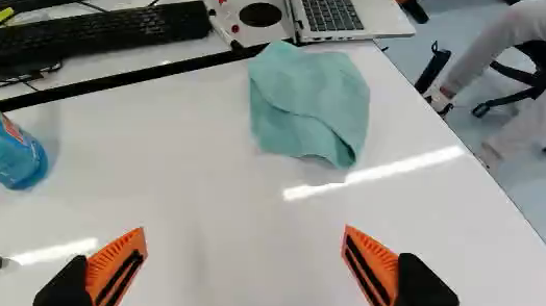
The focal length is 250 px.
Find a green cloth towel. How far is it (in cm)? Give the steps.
Pixel: (308, 97)
Opposite edges: (250, 93), (367, 115)
Apparent size = √((367 − 250)² + (115 − 93)²) = 119 px
Real size ≈ 17.9 cm
Depth = focal length × real size / apparent size = 250 × 17.9 / 119 = 37.6 cm
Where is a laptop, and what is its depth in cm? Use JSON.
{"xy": [337, 0], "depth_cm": 52.4}
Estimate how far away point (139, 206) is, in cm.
33.0
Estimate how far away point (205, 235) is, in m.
0.308
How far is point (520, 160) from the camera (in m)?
1.226
